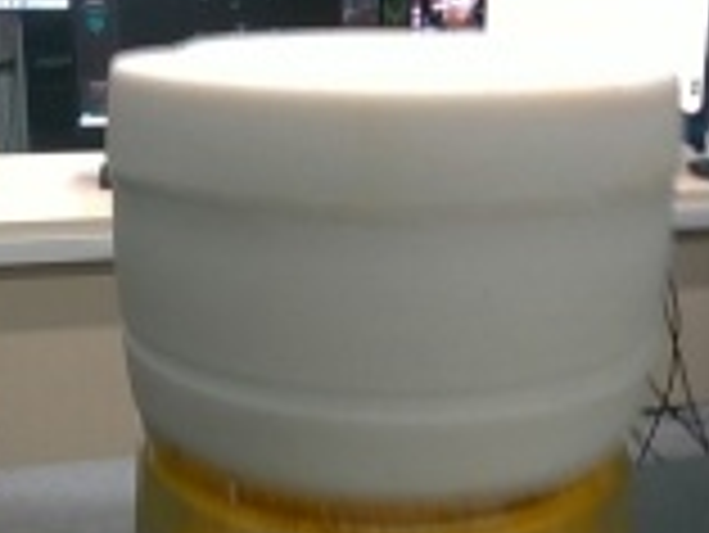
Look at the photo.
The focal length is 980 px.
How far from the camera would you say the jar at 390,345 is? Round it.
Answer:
Approximately 8 cm.
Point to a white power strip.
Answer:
The camera can't see the white power strip from here.
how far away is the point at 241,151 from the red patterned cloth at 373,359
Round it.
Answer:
I can't spot any red patterned cloth.
